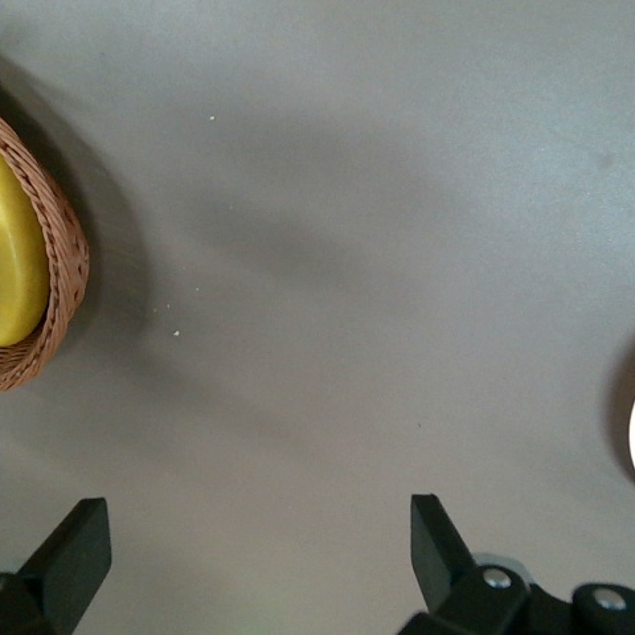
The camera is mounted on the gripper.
In a selfie-style mirrored version of this photo, is the banana on the right side? yes
Were the photo reflected across its vertical midline, where would the banana end up, left or right? right
